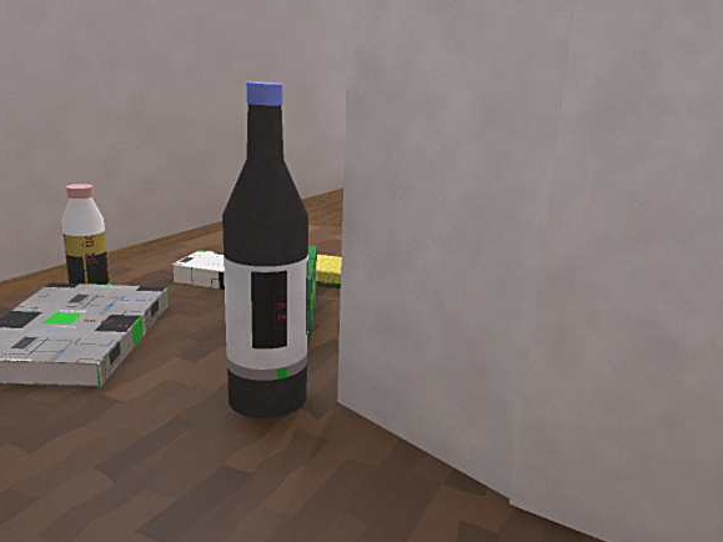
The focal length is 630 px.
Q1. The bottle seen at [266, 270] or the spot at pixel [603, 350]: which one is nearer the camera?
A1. spot at pixel [603, 350]

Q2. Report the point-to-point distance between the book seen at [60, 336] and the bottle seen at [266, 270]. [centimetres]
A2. 28.5

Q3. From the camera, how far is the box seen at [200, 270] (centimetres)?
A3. 91.6

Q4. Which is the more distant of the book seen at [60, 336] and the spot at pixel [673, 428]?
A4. book seen at [60, 336]

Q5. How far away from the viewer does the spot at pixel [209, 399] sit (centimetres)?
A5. 63.4

